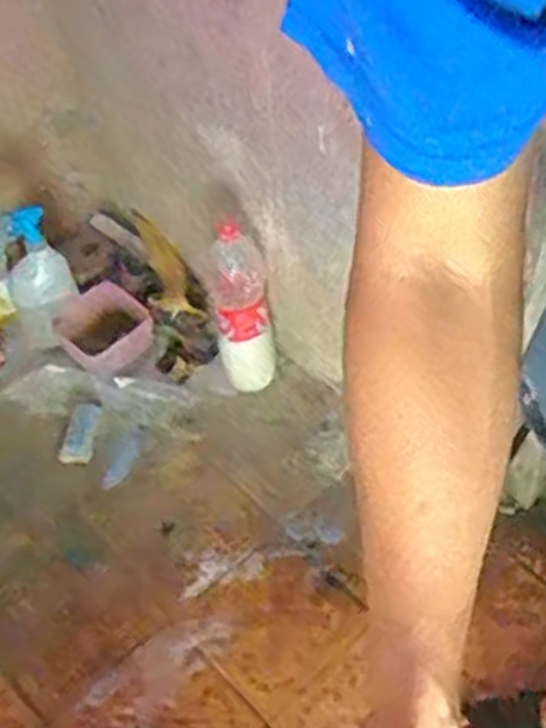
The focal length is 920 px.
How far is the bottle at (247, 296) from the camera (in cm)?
138.7
